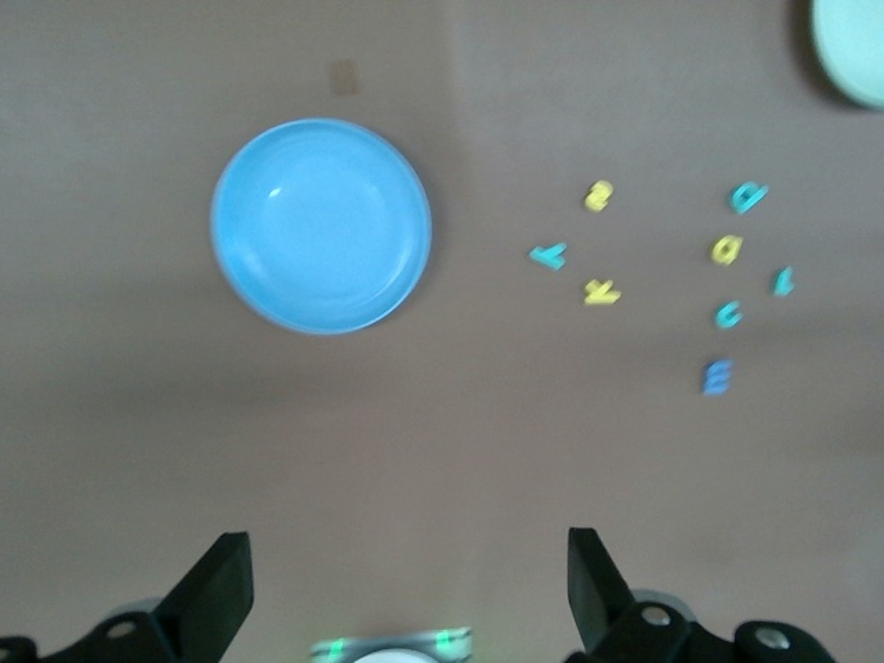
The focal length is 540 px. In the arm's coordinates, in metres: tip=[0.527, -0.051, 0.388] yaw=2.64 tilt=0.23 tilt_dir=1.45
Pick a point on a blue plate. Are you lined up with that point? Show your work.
Blue plate: pixel (321, 210)
Where the gripper would land: (402, 288)
Gap right in the picture ≈ -0.074 m
Gap up in the picture ≈ 0.075 m
Picture right, in the arm's axes = (cos(yaw), sin(yaw)) = (cos(2.64), sin(2.64)) = (-0.877, 0.481)
Picture up, in the arm's axes = (-sin(yaw), cos(yaw)) = (-0.481, -0.877)
Move = gap right × picture right + gap up × picture up = -0.074 × (-0.877, 0.481) + 0.075 × (-0.481, -0.877) = (0.029, -0.101) m
Goal = tip + move = (0.527, -0.051) + (0.029, -0.101) = (0.556, -0.152) m
Distance to move = √(0.029² + (-0.101)²) = 0.105 m
Lined up (within 0.02 m)? 0.105 ≥ 0.02, so no
